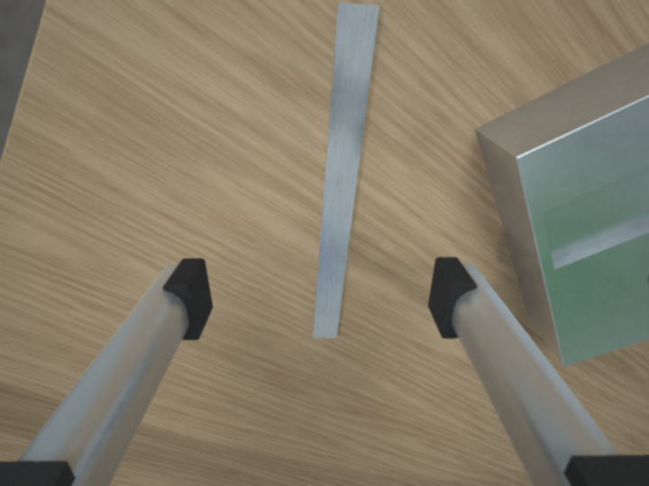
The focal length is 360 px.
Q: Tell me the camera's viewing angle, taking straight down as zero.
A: 34°
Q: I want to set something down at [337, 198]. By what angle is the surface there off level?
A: 0°
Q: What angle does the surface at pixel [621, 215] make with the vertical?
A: 90°
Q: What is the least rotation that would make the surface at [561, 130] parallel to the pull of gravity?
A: 1°
